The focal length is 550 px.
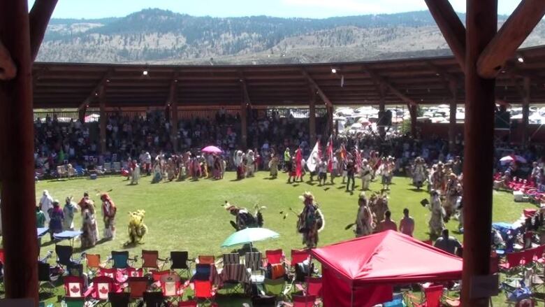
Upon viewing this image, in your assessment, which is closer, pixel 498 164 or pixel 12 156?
pixel 12 156

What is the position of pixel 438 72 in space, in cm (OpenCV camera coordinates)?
(833, -407, 2742)

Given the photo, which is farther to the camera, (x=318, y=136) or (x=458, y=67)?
(x=318, y=136)

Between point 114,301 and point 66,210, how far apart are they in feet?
25.6

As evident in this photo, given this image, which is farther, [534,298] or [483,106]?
[534,298]

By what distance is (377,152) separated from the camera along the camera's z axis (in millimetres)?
29469

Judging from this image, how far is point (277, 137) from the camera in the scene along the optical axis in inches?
1393

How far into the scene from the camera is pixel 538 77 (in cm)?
2602

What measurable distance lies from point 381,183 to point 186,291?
1517cm

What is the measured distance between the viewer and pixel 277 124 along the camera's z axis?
36.8m

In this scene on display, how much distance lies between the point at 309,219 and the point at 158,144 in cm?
2225

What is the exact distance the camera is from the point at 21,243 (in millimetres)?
3781

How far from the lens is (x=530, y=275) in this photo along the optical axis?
9773 mm

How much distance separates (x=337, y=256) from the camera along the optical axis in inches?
279

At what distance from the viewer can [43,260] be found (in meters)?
11.6

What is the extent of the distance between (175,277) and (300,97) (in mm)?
27936

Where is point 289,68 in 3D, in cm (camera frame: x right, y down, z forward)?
(99, -489, 3158)

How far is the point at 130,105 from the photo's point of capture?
36.4 m

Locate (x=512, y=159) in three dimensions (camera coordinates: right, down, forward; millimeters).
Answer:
(10233, 268, 23297)

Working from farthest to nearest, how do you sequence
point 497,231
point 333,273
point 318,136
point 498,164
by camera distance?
point 318,136, point 498,164, point 497,231, point 333,273

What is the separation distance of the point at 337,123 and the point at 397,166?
33.1ft

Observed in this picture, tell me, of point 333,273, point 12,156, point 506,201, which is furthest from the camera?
point 506,201

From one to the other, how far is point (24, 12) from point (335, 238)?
11613 millimetres
